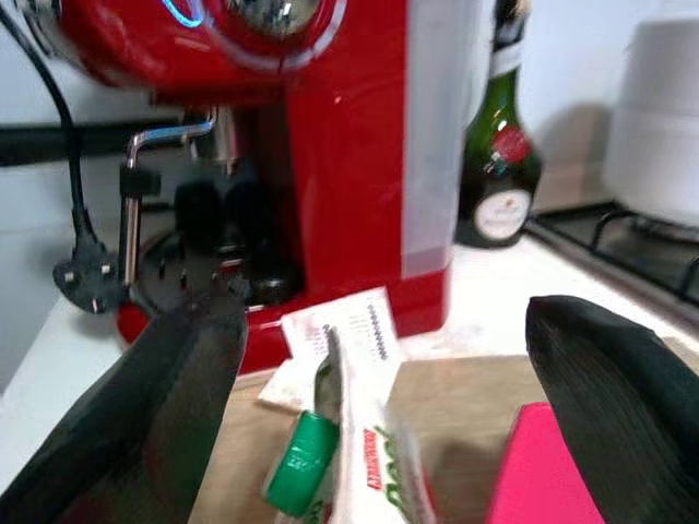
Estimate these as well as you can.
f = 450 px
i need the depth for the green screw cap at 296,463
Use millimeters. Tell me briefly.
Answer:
From the viewpoint of this photo, the green screw cap at 296,463 is 135 mm away.
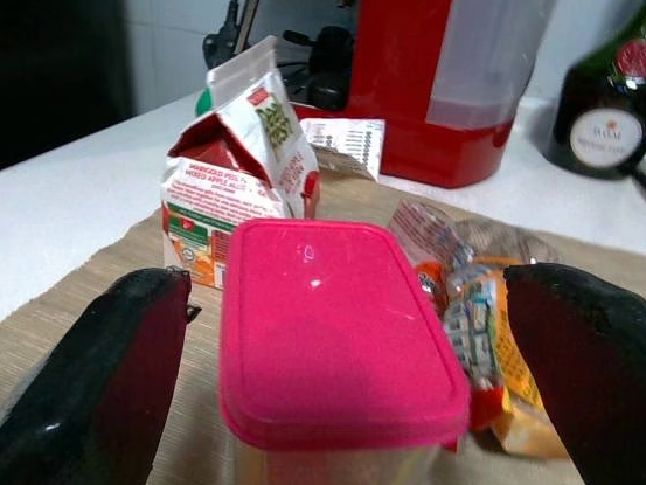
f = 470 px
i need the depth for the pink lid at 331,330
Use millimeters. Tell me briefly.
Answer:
From the viewpoint of this photo, the pink lid at 331,330 is 132 mm away.
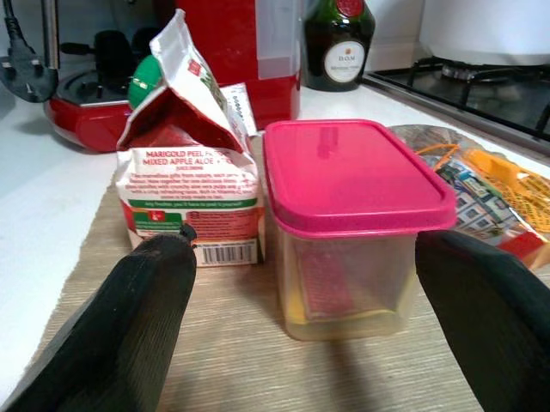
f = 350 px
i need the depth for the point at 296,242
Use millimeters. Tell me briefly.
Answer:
From the viewpoint of this photo, the point at 296,242 is 121 mm away.
